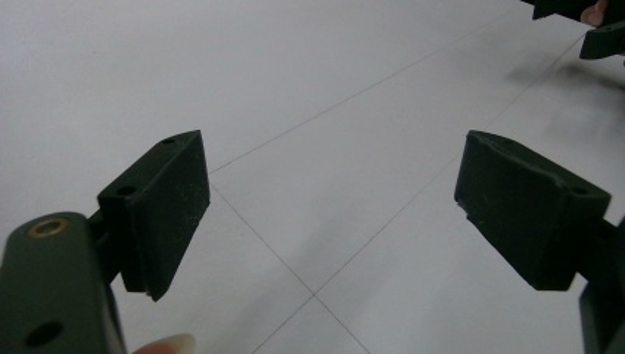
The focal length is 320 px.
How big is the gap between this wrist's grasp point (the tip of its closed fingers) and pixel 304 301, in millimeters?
74

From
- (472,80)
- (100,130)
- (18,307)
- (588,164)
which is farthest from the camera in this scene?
(472,80)

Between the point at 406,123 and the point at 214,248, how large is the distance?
0.556 feet

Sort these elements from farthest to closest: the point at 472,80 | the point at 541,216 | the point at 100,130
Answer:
1. the point at 472,80
2. the point at 100,130
3. the point at 541,216

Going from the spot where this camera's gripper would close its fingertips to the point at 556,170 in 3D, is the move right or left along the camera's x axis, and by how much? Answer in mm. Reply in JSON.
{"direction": "right", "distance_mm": 52}

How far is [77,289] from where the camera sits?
0.168 feet

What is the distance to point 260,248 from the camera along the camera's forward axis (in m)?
0.162

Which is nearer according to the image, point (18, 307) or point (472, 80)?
point (18, 307)

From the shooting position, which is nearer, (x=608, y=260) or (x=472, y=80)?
(x=608, y=260)

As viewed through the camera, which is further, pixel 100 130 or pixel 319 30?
pixel 319 30

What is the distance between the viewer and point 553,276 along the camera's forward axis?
7.3 centimetres

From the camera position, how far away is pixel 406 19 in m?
0.379

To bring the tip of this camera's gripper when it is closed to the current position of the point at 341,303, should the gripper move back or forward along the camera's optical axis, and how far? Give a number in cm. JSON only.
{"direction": "forward", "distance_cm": 4.2}

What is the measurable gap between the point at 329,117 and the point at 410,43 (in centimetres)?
16.7

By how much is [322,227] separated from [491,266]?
96mm

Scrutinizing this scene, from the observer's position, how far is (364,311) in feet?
0.489

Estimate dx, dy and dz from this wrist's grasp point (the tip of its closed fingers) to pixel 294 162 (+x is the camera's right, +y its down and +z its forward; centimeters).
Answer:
(-1.6, -0.4, 9.5)

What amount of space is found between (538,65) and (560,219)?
1.215 feet

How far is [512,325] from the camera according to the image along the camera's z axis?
15.5cm

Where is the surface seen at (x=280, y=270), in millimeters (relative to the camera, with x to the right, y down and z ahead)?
(-15, 45, 156)

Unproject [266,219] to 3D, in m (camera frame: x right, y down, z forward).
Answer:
(-0.025, 0.023, 0.173)

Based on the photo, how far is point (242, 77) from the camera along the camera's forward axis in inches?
10.00

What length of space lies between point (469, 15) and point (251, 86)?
341 millimetres

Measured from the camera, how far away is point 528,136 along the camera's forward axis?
0.261m

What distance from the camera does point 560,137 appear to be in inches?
10.49

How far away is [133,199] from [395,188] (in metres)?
0.163

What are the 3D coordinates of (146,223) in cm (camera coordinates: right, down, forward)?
(-3.6, 1.0, 7.0)
